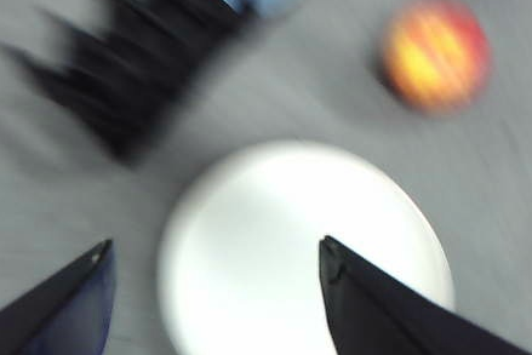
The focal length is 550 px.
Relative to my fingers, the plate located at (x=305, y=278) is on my right.
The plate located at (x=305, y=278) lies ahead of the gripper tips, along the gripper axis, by 25 centimetres.
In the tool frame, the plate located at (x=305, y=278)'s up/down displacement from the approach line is 17 centimetres down.
